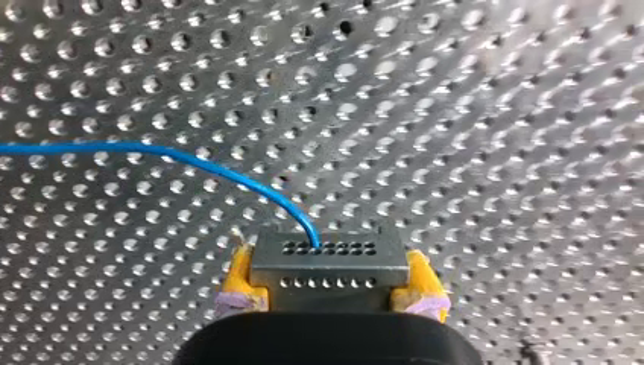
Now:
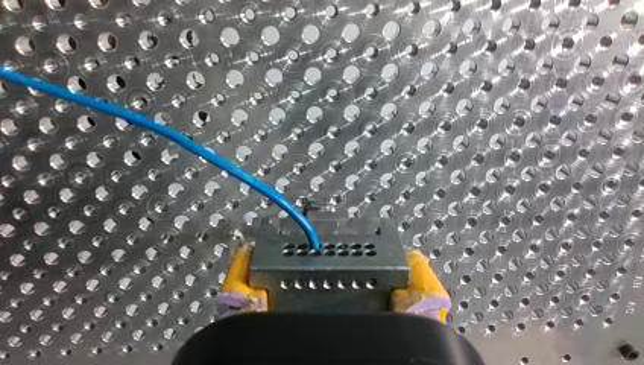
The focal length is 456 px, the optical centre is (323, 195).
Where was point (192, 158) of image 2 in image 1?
hidden
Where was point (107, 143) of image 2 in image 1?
hidden
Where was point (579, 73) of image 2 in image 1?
out of view
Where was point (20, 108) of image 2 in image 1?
hidden
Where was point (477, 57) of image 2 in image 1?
out of view
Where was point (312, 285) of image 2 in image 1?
moved
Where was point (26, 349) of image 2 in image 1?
out of view
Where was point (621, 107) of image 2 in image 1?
out of view
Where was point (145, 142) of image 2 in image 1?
hidden
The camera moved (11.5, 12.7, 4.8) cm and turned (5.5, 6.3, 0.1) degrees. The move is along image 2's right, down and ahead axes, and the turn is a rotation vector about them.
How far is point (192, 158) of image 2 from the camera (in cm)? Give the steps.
In image 1: hidden, so can't triangulate
Depth by eye ≈ 25.1 cm
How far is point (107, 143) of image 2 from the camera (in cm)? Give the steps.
In image 1: hidden, so can't triangulate
Depth by eye ≈ 24.7 cm
